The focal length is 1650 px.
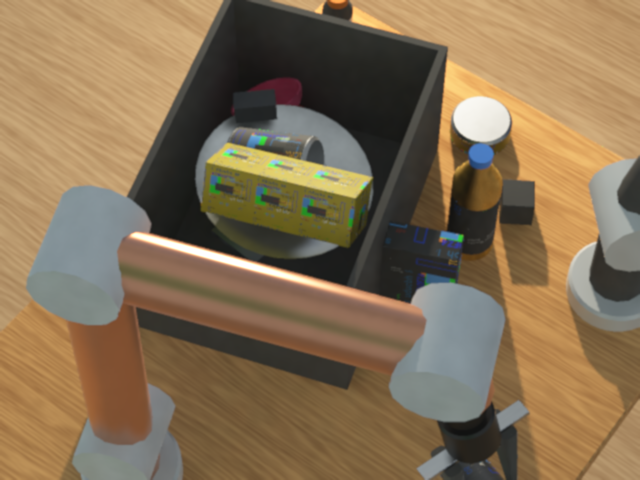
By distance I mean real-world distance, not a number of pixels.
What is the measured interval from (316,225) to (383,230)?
8.9 cm

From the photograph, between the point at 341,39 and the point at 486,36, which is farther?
the point at 486,36

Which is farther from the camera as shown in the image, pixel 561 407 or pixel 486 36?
pixel 486 36

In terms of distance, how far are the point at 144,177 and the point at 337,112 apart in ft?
1.267

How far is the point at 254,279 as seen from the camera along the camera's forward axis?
1.579 m

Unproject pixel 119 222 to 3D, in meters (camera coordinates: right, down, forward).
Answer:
(-0.192, -0.017, 1.585)

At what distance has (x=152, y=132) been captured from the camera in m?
3.482

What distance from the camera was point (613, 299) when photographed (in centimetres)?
211.9

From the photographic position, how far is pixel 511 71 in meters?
3.569

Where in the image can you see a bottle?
[475,202]

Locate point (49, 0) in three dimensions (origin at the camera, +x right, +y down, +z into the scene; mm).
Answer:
(-602, -533, 3682)

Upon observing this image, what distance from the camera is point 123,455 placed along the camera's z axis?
6.157 ft

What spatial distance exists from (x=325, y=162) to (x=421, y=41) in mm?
200

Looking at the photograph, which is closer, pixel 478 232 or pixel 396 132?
pixel 478 232

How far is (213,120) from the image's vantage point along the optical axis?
2.236m

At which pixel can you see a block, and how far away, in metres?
[517,202], 2.195 metres

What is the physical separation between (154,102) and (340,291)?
2000 millimetres

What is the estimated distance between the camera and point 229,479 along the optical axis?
79.72 inches

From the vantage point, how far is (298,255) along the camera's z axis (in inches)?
81.59
